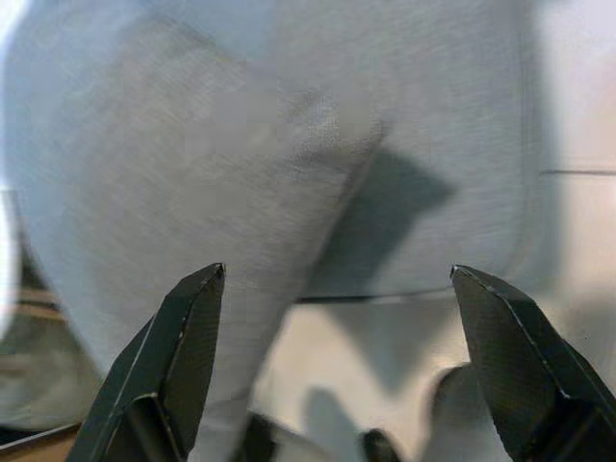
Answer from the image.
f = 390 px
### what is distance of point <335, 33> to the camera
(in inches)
Point <335, 33> sits about 9.5 inches away.

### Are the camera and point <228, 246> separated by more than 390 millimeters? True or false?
false

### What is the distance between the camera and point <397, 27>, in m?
I'd estimate 0.228 meters.

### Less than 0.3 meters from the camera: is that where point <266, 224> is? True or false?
true

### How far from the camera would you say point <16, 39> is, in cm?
31.3 centimeters, roughly.

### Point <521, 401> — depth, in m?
I'd say 0.078 meters.

